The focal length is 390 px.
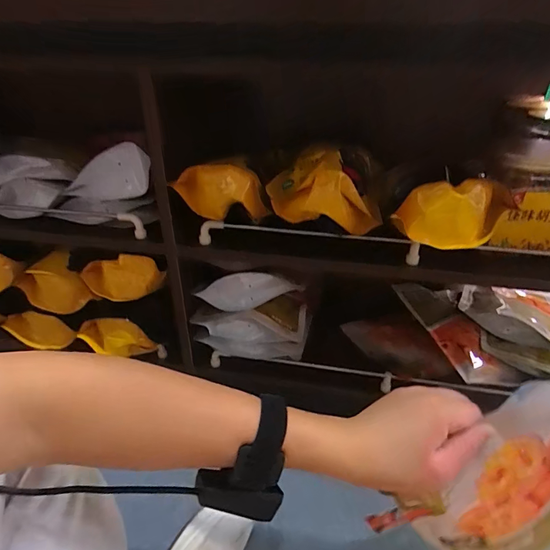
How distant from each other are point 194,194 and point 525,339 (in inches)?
20.64

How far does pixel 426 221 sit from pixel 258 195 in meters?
0.176

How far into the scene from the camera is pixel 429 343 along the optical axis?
61.0 centimetres

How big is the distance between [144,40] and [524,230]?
0.455 meters

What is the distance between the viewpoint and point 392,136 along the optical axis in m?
0.664

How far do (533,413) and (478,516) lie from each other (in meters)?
0.117

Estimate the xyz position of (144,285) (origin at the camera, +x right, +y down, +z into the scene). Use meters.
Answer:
(-0.178, 0.014, 0.535)

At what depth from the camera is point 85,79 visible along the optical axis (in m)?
0.476

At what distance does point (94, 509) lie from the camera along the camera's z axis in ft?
1.204

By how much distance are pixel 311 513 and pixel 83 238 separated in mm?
493

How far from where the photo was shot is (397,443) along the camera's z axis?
30.2 centimetres

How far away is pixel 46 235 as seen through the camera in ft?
1.744

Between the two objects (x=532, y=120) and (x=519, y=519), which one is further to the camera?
(x=532, y=120)

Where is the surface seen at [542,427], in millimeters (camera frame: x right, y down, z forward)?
(219, 125, 320)

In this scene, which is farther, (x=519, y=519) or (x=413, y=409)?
(x=519, y=519)

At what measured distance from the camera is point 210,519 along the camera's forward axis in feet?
1.455

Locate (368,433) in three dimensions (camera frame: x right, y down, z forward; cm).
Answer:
(7.5, 12.7, 31.2)

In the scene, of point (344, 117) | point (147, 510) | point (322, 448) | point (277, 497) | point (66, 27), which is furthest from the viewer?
point (344, 117)

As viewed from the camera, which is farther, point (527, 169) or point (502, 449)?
point (527, 169)

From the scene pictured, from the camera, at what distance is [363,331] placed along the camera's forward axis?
2.174 ft

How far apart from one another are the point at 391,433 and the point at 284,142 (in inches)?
18.40

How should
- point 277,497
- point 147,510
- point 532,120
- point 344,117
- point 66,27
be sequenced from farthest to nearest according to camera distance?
point 532,120
point 344,117
point 147,510
point 66,27
point 277,497

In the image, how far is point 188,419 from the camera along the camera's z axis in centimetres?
28.4
